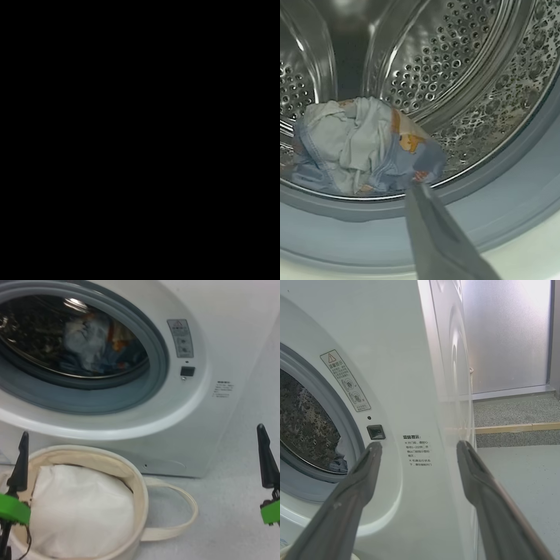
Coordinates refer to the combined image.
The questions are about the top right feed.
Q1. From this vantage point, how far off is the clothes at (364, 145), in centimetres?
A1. 36.1

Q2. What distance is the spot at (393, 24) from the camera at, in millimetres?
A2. 526

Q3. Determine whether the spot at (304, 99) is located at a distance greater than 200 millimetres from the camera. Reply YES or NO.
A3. YES

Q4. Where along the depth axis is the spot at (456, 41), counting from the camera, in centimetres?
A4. 57.4

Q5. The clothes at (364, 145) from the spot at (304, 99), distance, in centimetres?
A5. 19.3

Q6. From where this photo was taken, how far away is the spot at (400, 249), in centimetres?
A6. 30.1

